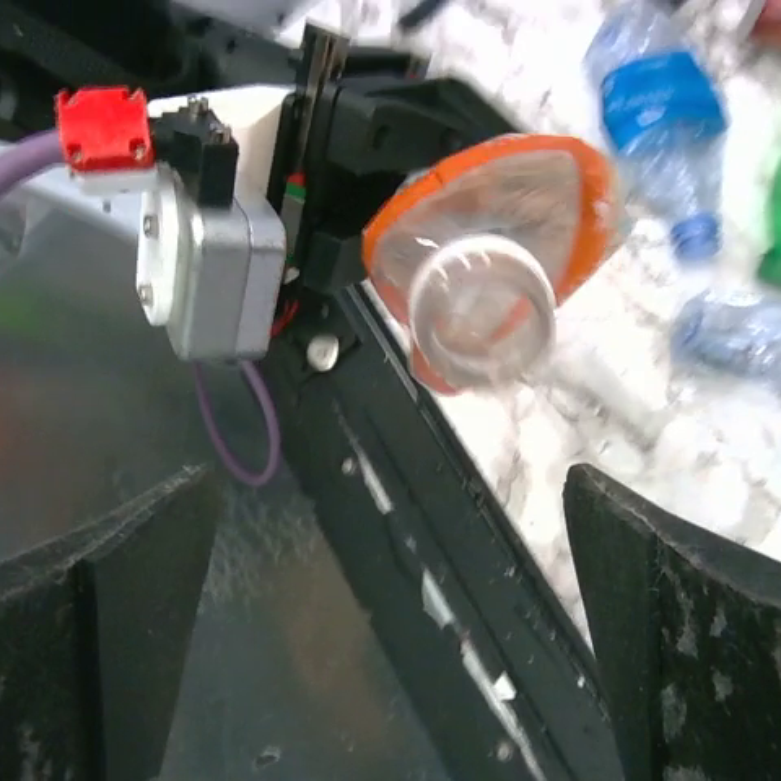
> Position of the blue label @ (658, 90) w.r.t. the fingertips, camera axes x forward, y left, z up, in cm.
(30.9, -18.2, 24.0)
